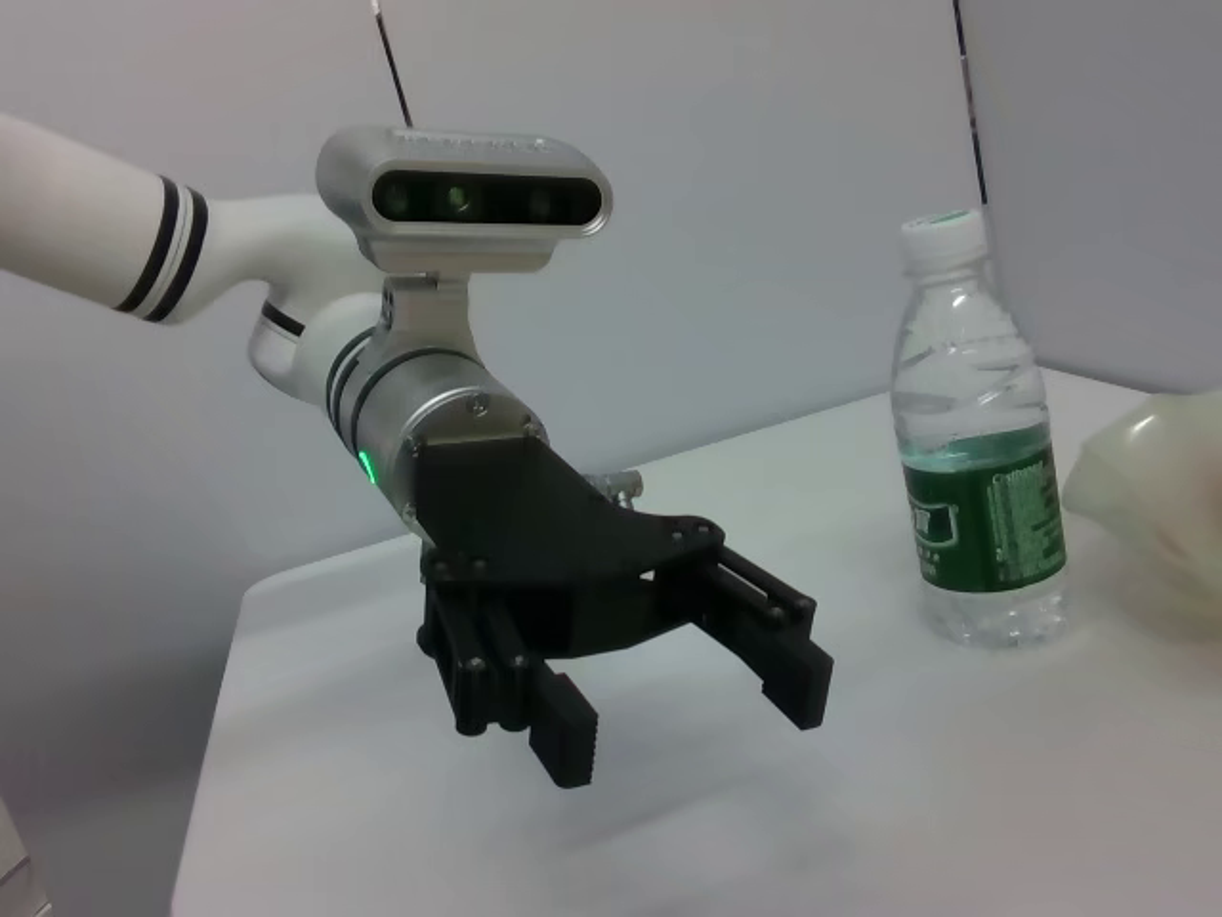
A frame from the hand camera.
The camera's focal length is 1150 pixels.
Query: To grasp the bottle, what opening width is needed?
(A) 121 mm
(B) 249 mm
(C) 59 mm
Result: (C)
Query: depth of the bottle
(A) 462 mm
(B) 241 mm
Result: (A)
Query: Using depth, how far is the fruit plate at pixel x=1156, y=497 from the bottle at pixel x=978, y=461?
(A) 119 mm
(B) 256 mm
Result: (A)
